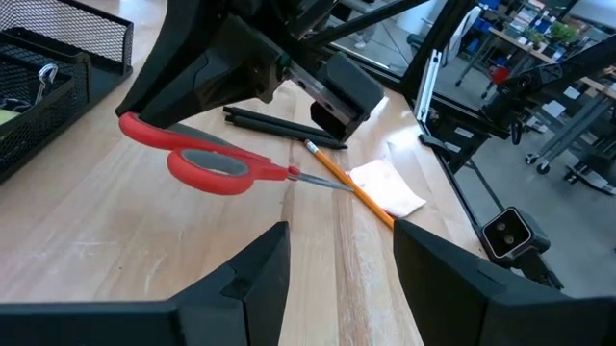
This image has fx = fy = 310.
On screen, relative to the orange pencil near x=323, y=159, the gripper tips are lower.
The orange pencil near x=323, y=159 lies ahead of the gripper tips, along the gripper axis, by 22 centimetres.
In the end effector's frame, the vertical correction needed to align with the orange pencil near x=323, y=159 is 4 centimetres down.
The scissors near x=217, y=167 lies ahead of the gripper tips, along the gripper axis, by 4 centimetres.
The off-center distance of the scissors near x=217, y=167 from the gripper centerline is 5 centimetres left.
